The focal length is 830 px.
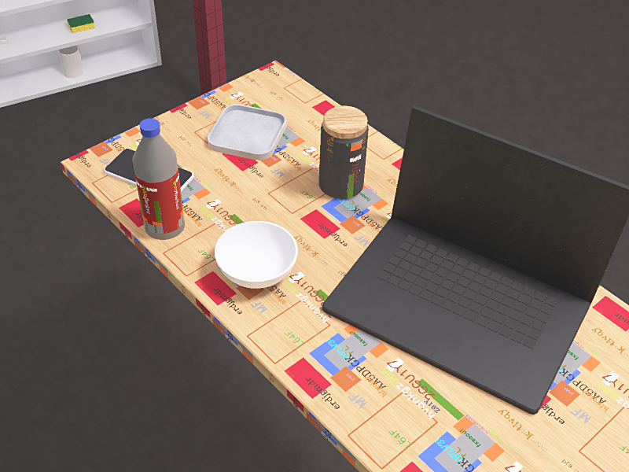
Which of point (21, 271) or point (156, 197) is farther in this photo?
point (21, 271)

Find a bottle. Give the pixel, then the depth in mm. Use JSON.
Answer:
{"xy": [158, 183], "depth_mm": 1292}

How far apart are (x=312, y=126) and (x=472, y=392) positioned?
0.644 m

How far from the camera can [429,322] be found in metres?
1.259

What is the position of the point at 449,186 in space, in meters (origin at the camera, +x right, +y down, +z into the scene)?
(0.215, -0.078, 1.320)

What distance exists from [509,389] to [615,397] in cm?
15.5

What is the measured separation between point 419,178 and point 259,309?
335mm

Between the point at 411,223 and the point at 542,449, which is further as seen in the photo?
the point at 411,223

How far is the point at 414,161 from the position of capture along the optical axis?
133.0 centimetres

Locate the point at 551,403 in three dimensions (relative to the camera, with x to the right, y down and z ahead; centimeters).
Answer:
(33.8, 23.9, 117.8)

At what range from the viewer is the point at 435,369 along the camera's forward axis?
1.214 m

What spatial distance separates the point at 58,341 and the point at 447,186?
1.472 meters

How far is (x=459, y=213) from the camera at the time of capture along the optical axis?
1337 mm

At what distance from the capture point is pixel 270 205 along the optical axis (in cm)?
144.5

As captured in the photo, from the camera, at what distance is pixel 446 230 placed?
136.9 centimetres

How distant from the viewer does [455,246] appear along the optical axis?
4.498ft

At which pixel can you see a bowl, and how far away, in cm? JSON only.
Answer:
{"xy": [256, 253], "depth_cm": 135.9}

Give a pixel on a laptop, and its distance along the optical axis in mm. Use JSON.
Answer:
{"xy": [484, 259], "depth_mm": 1353}

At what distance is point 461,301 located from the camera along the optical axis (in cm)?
128.8

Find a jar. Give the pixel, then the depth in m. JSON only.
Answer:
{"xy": [343, 152], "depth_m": 1.376}
